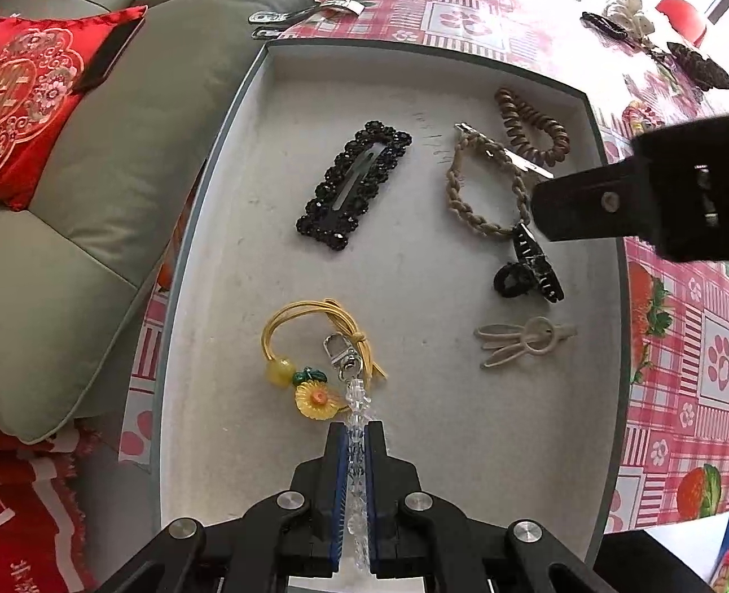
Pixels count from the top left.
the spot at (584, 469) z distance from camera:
140 millimeters
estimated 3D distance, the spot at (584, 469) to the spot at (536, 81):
235 millimeters
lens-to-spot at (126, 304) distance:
323 millimeters
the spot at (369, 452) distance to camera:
97 millimeters
